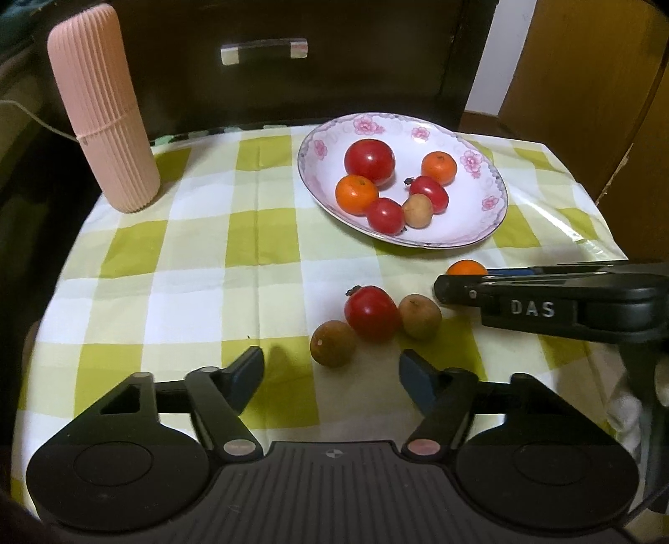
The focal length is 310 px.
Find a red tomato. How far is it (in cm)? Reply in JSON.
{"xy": [372, 314], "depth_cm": 18.1}
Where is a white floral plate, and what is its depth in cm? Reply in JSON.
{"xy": [477, 193], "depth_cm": 26.1}
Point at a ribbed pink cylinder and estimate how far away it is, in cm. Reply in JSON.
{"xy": [105, 103], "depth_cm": 15.4}
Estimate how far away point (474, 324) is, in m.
0.207
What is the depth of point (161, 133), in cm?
31.5
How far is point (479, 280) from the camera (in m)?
0.165
